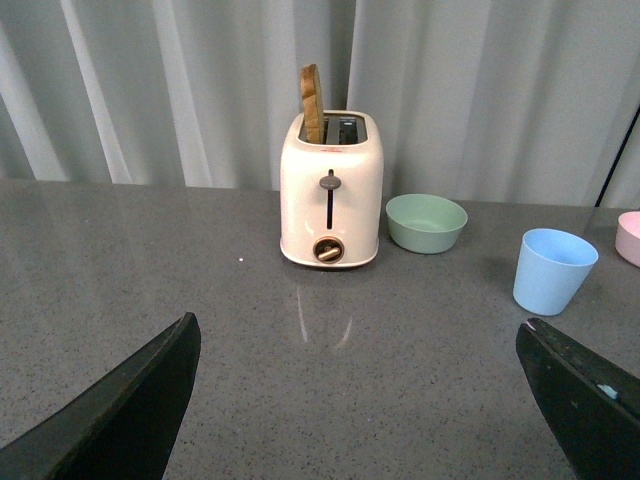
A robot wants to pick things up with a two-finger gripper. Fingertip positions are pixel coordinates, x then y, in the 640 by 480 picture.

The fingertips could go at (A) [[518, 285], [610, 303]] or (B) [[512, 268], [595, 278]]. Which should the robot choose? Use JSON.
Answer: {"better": "B", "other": "slips"}

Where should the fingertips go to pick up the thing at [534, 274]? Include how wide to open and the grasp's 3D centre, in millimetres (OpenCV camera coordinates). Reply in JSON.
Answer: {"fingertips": [[512, 255], [595, 280]], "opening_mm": 90, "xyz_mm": [274, 26, 468]}

